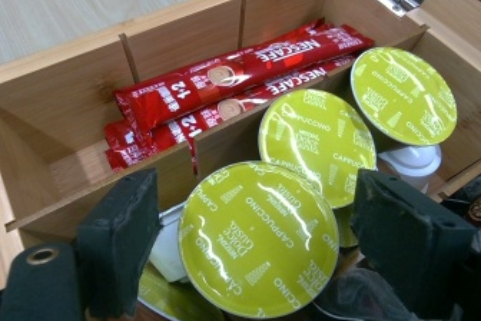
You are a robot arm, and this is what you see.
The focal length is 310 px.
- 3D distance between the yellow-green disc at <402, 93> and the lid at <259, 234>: 9.5 centimeters
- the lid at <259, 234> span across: 5.2 centimeters
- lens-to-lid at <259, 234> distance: 10.1 centimeters
